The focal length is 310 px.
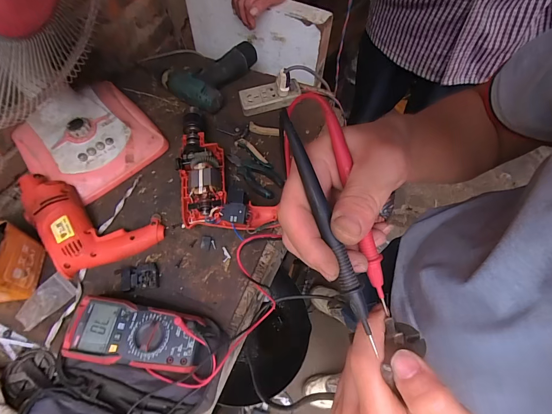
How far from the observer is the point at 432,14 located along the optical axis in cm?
65.5

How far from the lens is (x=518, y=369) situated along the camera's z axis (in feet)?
0.827

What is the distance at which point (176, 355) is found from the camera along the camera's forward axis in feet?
1.447

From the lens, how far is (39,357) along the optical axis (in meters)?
0.469

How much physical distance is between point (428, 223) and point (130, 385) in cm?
48.6

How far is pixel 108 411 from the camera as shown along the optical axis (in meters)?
0.419

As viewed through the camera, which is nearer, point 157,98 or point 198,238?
point 198,238

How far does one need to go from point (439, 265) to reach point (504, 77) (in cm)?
20.4

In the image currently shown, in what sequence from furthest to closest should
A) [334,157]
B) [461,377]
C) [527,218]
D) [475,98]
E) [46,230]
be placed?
[46,230]
[475,98]
[461,377]
[527,218]
[334,157]

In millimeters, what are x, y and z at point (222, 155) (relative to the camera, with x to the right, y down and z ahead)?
(-101, -97, 593)

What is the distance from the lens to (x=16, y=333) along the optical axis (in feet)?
1.591

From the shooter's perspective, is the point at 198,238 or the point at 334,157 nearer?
the point at 334,157

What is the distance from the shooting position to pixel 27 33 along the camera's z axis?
1.258 feet

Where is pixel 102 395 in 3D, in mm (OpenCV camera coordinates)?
(-244, 264, 437)

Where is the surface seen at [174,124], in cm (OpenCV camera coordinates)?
(-22.3, -18.0, 68.4)

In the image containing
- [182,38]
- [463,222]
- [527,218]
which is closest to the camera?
[527,218]

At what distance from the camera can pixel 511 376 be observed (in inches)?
10.14

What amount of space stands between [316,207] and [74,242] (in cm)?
48.8

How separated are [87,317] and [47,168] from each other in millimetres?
310

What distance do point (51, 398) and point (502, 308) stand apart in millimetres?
549

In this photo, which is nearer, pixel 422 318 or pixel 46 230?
pixel 422 318

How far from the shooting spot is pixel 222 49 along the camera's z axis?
0.859 metres

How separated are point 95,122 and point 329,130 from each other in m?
0.572
